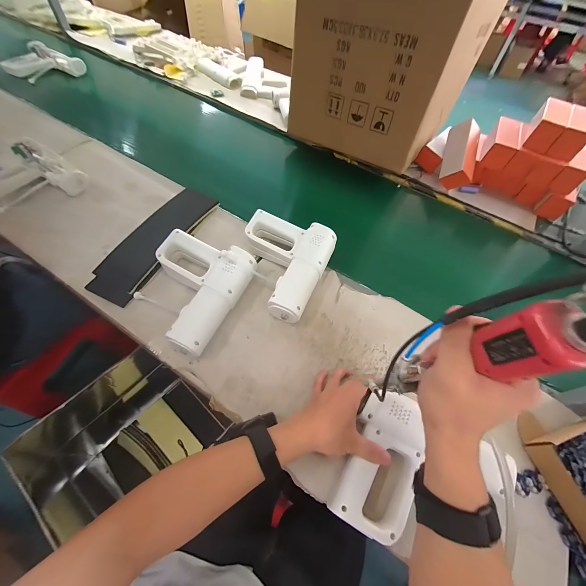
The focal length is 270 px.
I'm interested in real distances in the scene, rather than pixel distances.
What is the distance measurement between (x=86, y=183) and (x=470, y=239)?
3.448 ft

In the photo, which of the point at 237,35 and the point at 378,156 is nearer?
the point at 378,156

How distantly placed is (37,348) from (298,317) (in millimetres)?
674

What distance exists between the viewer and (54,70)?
1.155 m

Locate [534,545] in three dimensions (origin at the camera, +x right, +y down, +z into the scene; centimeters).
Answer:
(32.8, 34.3, 36.9)

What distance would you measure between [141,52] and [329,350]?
1.586 metres

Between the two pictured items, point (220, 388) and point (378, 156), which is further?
point (378, 156)

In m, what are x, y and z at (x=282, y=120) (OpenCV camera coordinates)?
(-0.035, -0.606, 0.950)

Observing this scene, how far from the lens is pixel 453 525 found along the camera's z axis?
0.221m

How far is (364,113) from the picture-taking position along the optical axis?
26.76 inches

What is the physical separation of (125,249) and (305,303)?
0.405m

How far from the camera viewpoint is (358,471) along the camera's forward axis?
366 millimetres

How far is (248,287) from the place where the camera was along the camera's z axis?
554 millimetres

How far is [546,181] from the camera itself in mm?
716

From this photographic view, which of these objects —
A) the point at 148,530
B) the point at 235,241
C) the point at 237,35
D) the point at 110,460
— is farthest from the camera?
the point at 237,35

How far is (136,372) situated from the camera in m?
0.893

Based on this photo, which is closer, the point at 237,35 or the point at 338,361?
the point at 338,361

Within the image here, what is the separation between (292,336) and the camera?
50.7cm

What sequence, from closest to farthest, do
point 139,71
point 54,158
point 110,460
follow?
point 54,158 → point 110,460 → point 139,71

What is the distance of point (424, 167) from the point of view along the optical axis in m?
0.818

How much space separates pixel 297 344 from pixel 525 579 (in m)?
0.429

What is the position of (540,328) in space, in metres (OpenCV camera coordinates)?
(0.143, 0.021, 0.157)

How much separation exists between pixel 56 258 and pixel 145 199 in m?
0.229
